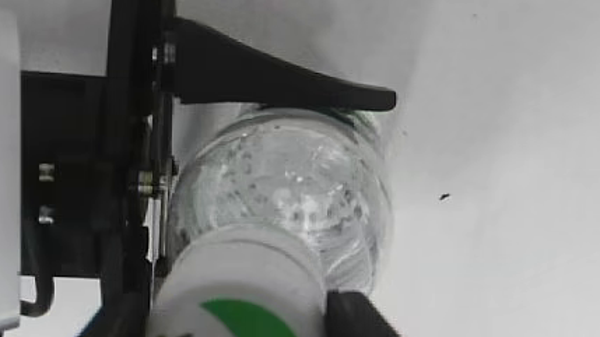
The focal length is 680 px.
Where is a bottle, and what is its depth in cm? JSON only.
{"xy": [279, 211], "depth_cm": 16.6}
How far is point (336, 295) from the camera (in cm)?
11.5
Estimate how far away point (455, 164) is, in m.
0.272
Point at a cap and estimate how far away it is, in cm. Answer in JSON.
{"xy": [235, 325], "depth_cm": 10.9}
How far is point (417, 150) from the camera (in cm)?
27.3
